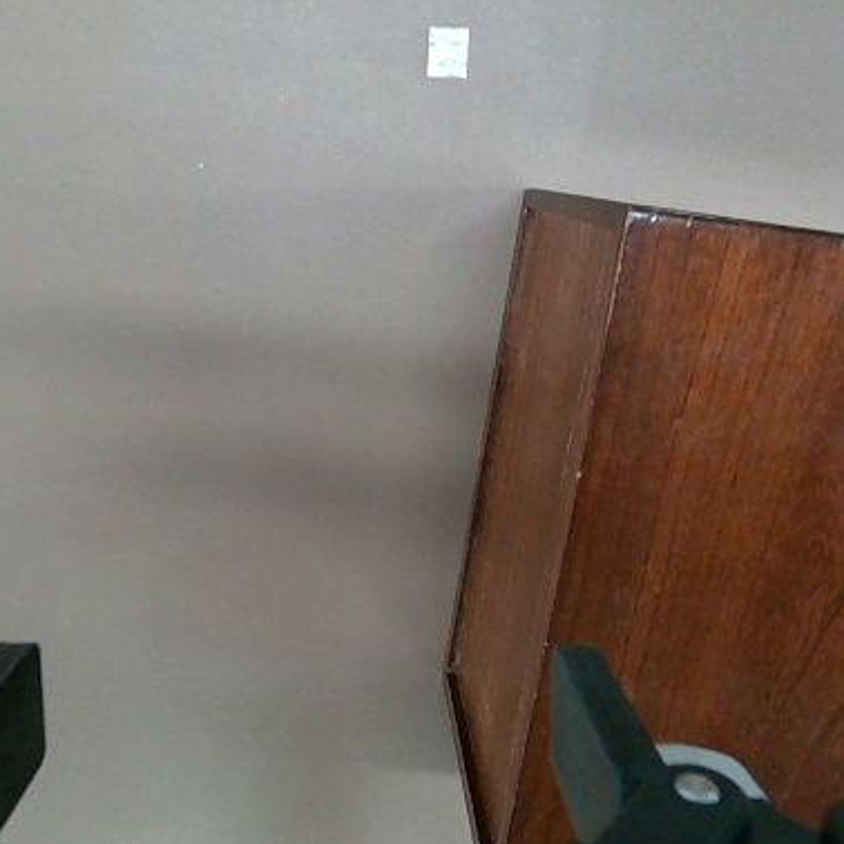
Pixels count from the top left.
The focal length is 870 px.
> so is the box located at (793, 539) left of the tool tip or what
nope
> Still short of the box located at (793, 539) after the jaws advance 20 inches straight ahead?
nope
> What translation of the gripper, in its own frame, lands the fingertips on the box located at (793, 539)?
right by 7.8 inches, down by 1.5 inches, forward by 8.0 inches
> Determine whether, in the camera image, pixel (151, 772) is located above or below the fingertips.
below
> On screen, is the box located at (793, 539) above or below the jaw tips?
above
